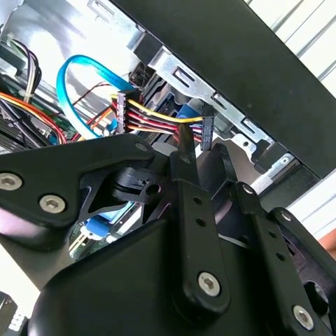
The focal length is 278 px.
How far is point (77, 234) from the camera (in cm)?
38.7
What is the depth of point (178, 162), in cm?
11.3
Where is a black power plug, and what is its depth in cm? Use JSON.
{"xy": [206, 134], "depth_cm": 15.1}
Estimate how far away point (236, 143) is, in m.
0.171
